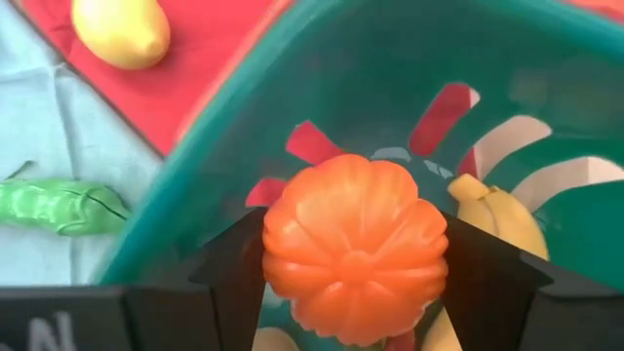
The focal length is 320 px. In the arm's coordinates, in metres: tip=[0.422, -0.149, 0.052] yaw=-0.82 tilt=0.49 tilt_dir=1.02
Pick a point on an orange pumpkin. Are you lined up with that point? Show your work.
Orange pumpkin: at (355, 248)
Spot straight below the gripper: (343, 229)
Error right in the picture ≈ 0.004 m
Error up in the picture ≈ -0.003 m
Picture right, in the arm's axes = (cos(yaw), sin(yaw)) = (cos(-0.82), sin(-0.82)) = (0.682, -0.731)
Picture up, in the arm's axes = (-sin(yaw), cos(yaw)) = (0.731, 0.682)
Move = error right × picture right + error up × picture up = 0.004 × (0.682, -0.731) + (-0.003) × (0.731, 0.682) = (0.001, -0.005) m
Target = tip + move = (0.422, -0.149) + (0.001, -0.005) = (0.423, -0.154) m
Distance to move = √(0.001² + (-0.005)²) = 0.005 m
Lined up (within 0.02 m)? 0.005 < 0.02, so yes
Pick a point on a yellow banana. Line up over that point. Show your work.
Yellow banana: at (497, 219)
Spot straight below the gripper: (343, 229)
Error right in the picture ≈ 0.061 m
Error up in the picture ≈ 0.003 m
Picture right, in the arm's axes = (cos(yaw), sin(yaw)) = (cos(-0.82), sin(-0.82)) = (0.682, -0.731)
Picture up, in the arm's axes = (-sin(yaw), cos(yaw)) = (0.731, 0.682)
Move = error right × picture right + error up × picture up = 0.061 × (0.682, -0.731) + 0.003 × (0.731, 0.682) = (0.044, -0.043) m
Target = tip + move = (0.422, -0.149) + (0.044, -0.043) = (0.466, -0.192) m
Distance to move = √(0.044² + (-0.043)²) = 0.062 m
Lined up already (within 0.02 m)? 0.062 ≥ 0.02, so no
